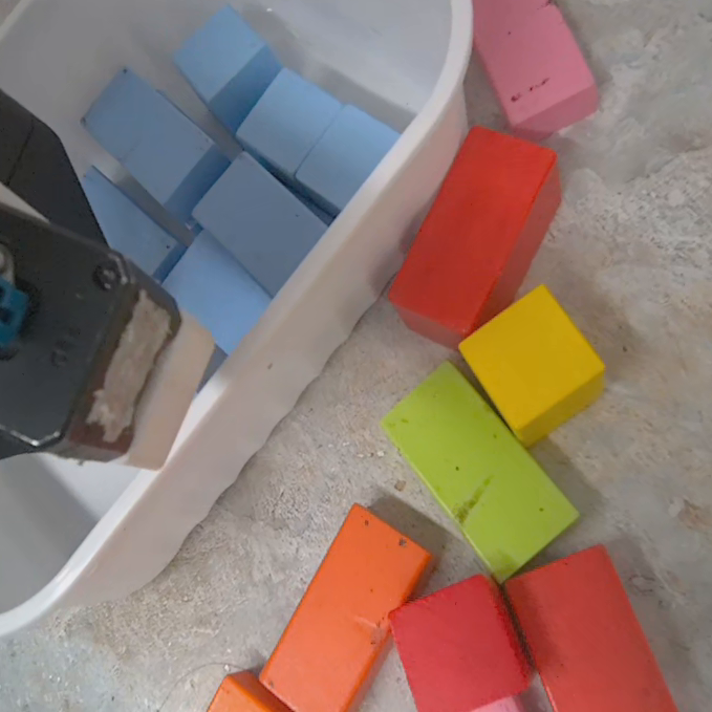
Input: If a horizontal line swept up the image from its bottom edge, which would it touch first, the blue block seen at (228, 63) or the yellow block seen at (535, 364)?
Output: The yellow block.
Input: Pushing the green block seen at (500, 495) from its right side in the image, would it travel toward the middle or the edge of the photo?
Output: The middle.
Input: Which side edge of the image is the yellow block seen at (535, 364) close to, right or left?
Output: Right.
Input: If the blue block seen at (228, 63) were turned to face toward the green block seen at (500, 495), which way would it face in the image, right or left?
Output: Right.
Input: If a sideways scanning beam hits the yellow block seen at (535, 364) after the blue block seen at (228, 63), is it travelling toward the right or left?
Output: Right.
